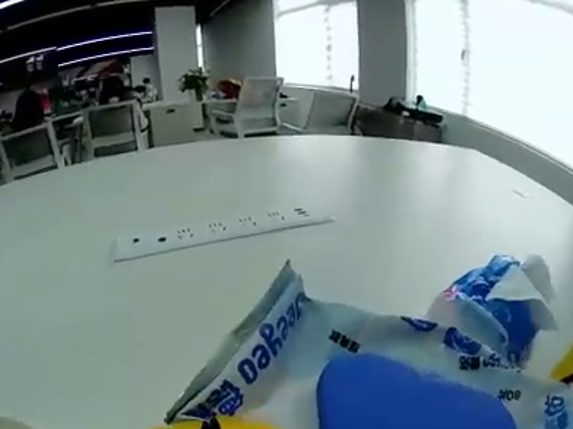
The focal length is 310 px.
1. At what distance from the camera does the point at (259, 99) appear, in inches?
96.3
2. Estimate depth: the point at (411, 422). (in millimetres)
118
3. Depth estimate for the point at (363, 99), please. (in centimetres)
279.1
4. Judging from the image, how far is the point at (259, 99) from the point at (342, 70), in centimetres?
116.9
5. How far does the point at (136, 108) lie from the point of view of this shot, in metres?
2.159
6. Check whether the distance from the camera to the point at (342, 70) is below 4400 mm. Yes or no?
Yes.
